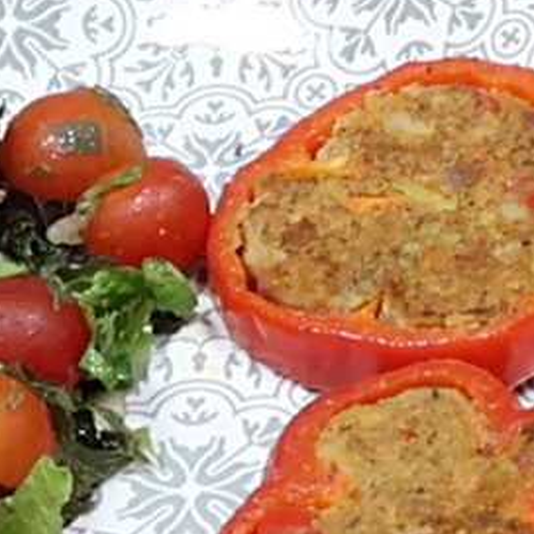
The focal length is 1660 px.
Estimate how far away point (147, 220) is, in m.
0.367
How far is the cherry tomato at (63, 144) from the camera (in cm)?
37.6
